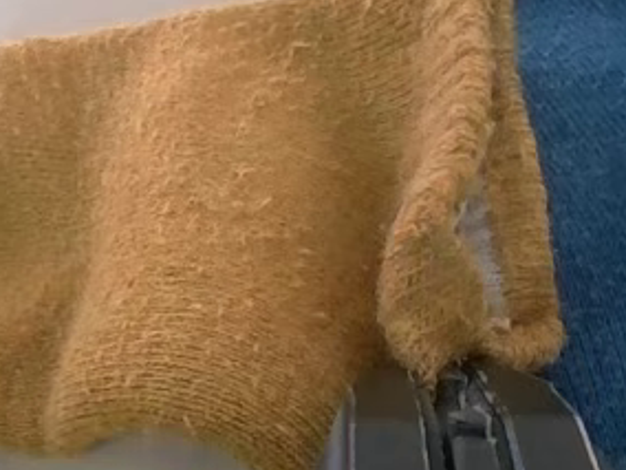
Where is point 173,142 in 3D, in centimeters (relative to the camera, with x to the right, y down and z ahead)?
(-1.8, -1.2, 11.6)

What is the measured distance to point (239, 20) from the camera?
0.12 m

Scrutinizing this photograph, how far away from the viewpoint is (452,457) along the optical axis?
7.1 centimetres

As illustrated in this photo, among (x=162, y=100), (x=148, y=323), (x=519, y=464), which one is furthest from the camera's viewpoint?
(x=162, y=100)

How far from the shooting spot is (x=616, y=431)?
0.313 ft

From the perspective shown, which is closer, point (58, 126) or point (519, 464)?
point (519, 464)

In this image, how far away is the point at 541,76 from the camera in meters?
0.13

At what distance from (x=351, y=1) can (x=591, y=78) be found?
1.45 inches

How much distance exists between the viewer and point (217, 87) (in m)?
0.12

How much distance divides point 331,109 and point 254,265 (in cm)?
2.6

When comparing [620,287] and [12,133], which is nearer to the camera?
[620,287]

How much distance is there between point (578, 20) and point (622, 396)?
2.50 inches

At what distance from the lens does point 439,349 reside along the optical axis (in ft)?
0.29

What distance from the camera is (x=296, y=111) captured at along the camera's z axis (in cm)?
11.4

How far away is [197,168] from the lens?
11.2 centimetres

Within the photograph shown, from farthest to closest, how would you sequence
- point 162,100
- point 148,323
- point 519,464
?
point 162,100 > point 148,323 > point 519,464

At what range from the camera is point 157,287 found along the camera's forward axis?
0.331 ft

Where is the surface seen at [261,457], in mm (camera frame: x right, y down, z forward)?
(-5, 23, 88)

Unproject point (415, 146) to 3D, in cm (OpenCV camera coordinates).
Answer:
(1.2, -1.0, 10.4)

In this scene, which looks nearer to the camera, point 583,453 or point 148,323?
point 583,453

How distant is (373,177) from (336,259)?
13 millimetres
